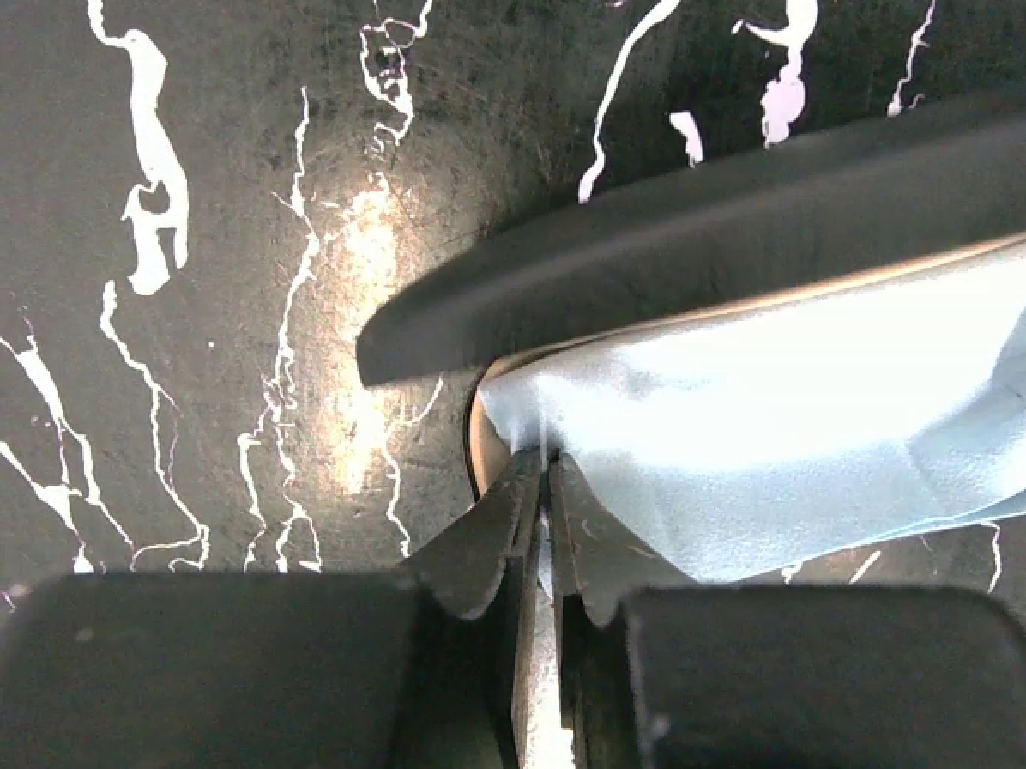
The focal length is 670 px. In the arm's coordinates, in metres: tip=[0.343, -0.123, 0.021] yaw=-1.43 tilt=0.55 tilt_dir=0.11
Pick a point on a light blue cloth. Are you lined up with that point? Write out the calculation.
Light blue cloth: at (772, 436)
Spot straight below the gripper: (542, 469)
Gap right in the image ≈ 0.051 m
Gap up in the image ≈ 0.009 m
Image right, in the arm's axes = (cos(yaw), sin(yaw)) = (cos(-1.43), sin(-1.43)) = (0.140, -0.990)
Image up, in the arm's axes = (-sin(yaw), cos(yaw)) = (0.990, 0.140)
Move = gap right × image right + gap up × image up = 0.051 × (0.140, -0.990) + 0.009 × (0.990, 0.140) = (0.016, -0.049) m
Target = tip + move = (0.343, -0.123) + (0.016, -0.049) = (0.359, -0.172) m
Distance to move = √(0.016² + (-0.049)²) = 0.052 m
Lined up (within 0.02 m)? 0.052 ≥ 0.02, so no
